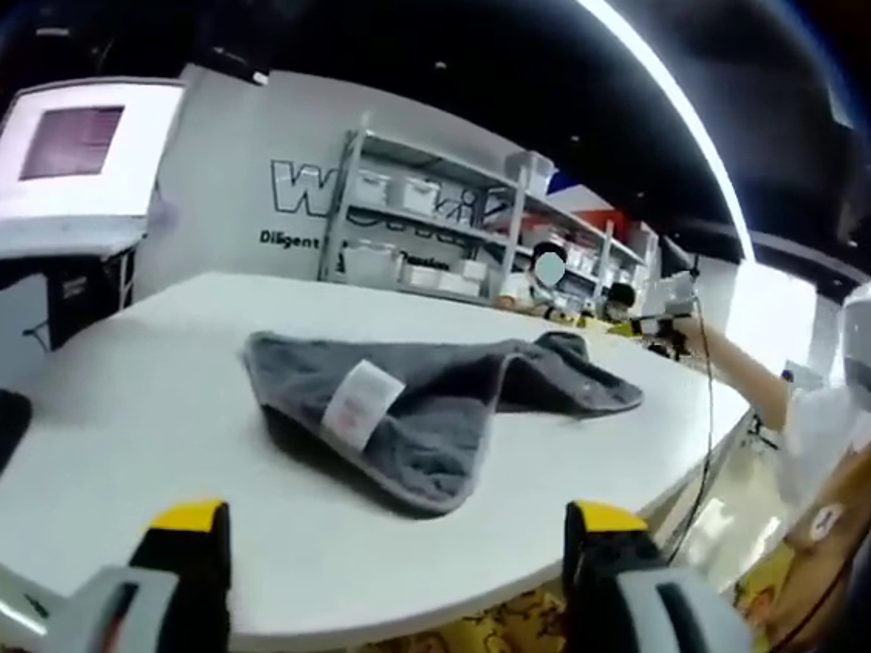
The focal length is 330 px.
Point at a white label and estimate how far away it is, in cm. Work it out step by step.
Position in the image: (358, 403)
Endpoints: (337, 439), (382, 370)
Apparent size = sqrt((382 - 337)**2 + (439 - 370)**2) = 82 px
Physical size ~ 4.6 cm
Distance from the camera = focal length * physical size / apparent size = 330 * 4.6 / 82 = 18.5 cm
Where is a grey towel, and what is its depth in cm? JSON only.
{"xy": [435, 395], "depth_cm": 31.4}
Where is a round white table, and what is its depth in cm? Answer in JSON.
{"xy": [141, 373], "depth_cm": 23.6}
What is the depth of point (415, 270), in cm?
252.4
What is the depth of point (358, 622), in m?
0.10
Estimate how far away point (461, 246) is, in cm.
319.7
